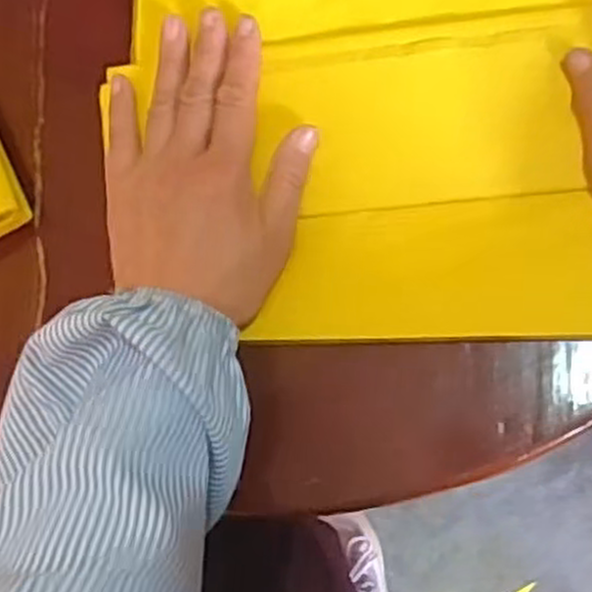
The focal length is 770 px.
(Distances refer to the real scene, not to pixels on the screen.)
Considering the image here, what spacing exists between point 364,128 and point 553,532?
23.24 inches

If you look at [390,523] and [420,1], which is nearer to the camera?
[420,1]

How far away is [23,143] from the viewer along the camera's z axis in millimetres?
492

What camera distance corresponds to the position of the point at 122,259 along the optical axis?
0.421 m

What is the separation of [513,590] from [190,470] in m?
0.608

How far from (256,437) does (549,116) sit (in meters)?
0.242

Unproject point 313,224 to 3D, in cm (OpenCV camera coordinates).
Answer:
(1.0, -3.7, 41.2)

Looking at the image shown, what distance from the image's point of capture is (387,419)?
1.544 ft

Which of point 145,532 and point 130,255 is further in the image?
point 130,255

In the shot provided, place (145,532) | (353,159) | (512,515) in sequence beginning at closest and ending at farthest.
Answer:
1. (145,532)
2. (353,159)
3. (512,515)

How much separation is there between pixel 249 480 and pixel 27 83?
274mm

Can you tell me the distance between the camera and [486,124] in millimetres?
406

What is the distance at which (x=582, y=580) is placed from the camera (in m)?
0.815

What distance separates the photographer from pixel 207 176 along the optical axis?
1.359 feet

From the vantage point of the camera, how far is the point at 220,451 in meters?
0.374

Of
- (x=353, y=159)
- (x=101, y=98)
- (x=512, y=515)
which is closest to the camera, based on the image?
(x=353, y=159)

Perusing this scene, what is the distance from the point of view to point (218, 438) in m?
0.371

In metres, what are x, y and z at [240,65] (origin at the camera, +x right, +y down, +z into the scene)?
(-0.028, -0.122, 0.434)

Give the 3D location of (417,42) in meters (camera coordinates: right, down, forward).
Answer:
(0.067, -0.136, 0.430)

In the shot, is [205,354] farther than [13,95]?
No

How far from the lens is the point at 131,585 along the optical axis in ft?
1.064

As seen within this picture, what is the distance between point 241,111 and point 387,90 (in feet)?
0.257

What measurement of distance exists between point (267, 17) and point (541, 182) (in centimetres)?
18.1
